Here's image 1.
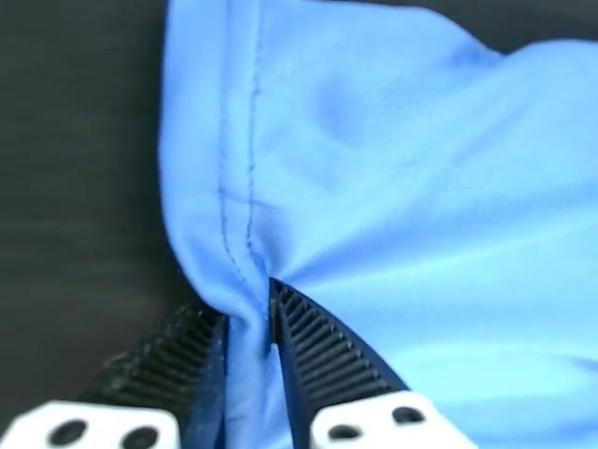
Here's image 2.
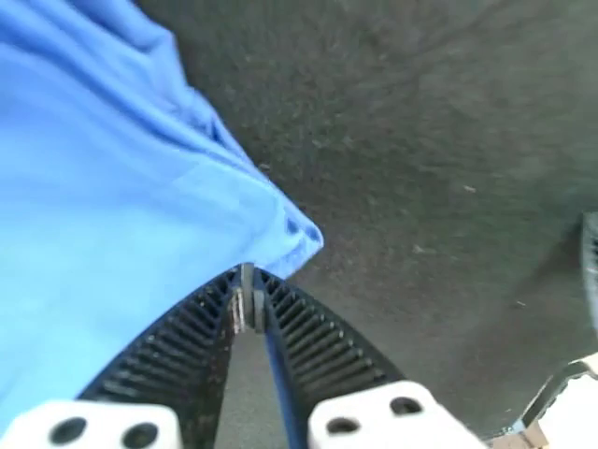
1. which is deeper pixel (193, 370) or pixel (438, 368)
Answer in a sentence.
Pixel (438, 368) is further away.
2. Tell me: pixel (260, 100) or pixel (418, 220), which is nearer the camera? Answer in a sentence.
I'd say pixel (260, 100).
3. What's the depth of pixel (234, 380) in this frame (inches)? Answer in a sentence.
Pixel (234, 380) sits about 7.9 inches away.
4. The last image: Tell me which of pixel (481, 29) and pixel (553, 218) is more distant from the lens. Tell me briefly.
Pixel (553, 218).
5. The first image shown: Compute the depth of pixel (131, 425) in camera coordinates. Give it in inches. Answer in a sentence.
That's 2.7 inches.
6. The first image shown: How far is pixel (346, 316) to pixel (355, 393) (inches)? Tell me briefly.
Close to 2.1 inches.
